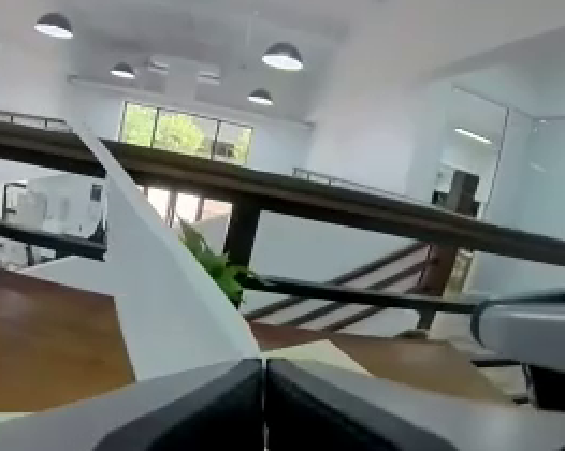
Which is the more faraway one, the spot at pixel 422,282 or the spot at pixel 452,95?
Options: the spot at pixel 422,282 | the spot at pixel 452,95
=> the spot at pixel 452,95
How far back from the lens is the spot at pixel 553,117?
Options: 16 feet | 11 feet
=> 11 feet
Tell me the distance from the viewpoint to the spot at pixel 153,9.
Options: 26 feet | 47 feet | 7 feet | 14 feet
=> 14 feet
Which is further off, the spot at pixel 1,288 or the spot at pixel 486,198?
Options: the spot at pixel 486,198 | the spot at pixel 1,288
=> the spot at pixel 486,198
